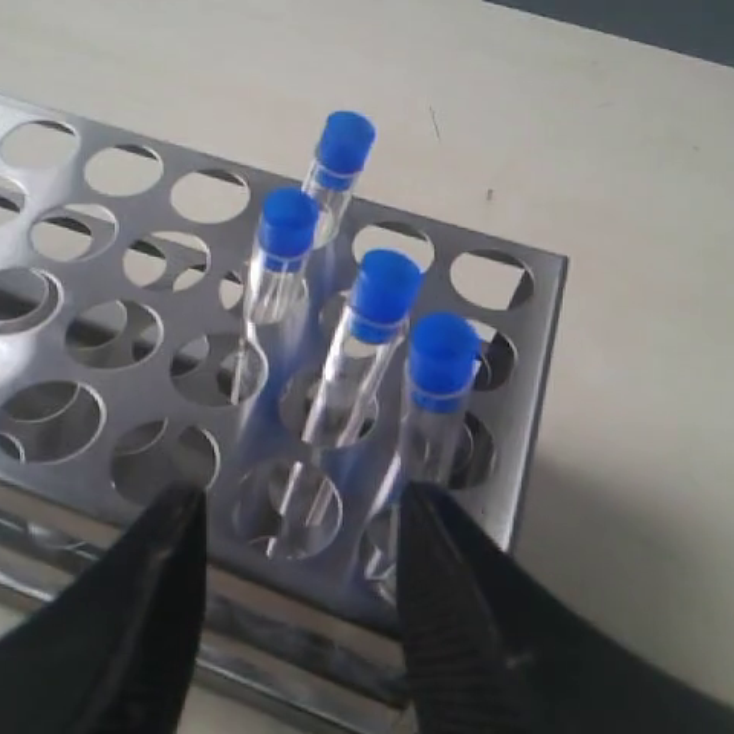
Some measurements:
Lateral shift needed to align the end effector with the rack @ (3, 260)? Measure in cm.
7.0 centimeters left
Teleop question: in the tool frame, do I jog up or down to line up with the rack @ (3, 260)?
up
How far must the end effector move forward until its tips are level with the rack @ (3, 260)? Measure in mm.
about 72 millimeters
